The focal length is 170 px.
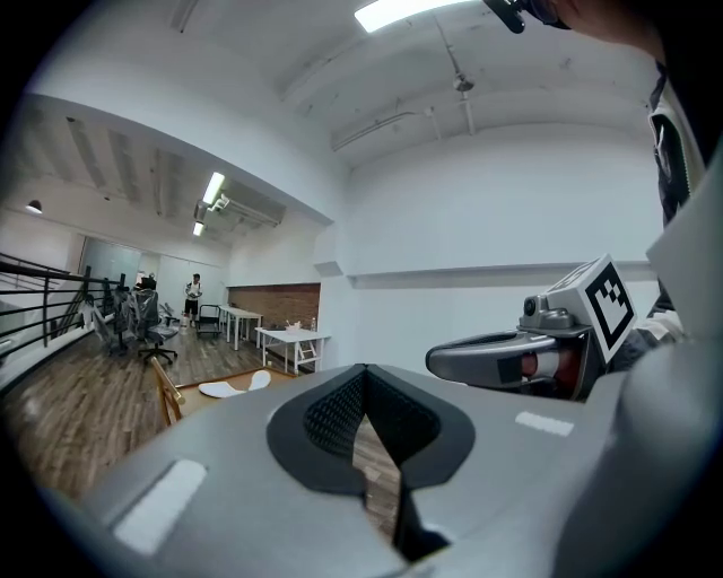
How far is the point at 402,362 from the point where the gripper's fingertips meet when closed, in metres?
1.77

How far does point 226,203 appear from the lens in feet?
8.03

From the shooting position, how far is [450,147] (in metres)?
1.51

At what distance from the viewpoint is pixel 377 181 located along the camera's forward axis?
6.512ft

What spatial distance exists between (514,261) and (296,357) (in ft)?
7.11

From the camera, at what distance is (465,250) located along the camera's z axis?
4.443 feet

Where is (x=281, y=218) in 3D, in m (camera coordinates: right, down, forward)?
(-1.761, -1.398, 3.345)

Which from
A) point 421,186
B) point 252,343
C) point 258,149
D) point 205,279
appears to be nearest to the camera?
point 258,149

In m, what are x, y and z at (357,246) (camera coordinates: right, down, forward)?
(-0.073, -0.436, 2.001)

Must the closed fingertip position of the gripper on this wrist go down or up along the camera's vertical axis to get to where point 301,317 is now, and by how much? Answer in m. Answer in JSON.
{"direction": "down", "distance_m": 0.520}

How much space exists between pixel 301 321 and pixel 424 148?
3.04 meters

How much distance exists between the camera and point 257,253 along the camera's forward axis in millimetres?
3798

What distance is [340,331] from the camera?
1912 mm

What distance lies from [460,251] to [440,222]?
0.34m

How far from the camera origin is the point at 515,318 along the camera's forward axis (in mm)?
1157

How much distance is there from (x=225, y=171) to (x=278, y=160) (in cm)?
51.4

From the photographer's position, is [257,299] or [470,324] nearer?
[470,324]

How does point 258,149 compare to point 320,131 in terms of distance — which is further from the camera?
point 320,131

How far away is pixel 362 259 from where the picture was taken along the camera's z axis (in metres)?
1.94

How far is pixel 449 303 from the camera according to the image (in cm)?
149.8

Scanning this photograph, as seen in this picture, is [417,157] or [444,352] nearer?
[444,352]

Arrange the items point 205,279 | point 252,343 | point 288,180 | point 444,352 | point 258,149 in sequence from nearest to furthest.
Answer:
point 444,352 → point 258,149 → point 288,180 → point 252,343 → point 205,279

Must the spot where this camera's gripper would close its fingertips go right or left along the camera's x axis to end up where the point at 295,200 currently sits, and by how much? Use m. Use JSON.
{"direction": "left", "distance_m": 0.704}

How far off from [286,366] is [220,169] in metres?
2.48

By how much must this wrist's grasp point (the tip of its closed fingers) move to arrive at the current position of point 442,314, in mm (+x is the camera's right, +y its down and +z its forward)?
(736, 243, 1410)

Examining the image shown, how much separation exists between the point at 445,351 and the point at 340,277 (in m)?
1.96

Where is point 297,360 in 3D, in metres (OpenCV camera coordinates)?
(-0.668, 0.787, 1.578)
